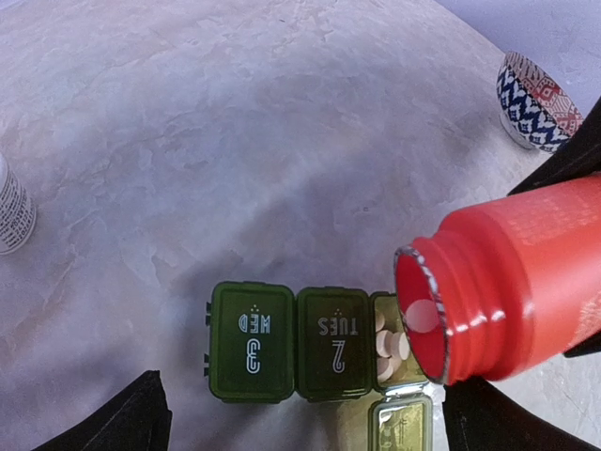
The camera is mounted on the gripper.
Operator: After exchanging the two side halves of this picture, would the right half contain the white bottle at column 17, row 209?
[a] yes
[b] no
Robot: [a] yes
Operator: If grasping right here misses the white bottle at column 17, row 209, should the retry be further to the right or left in the camera view?
[a] left
[b] right
Robot: [a] left
Operator: Of the two sideways gaps around the patterned bowl at column 541, row 117, is the gap to the left border the smaller one?
[a] no
[b] yes
Robot: [a] no
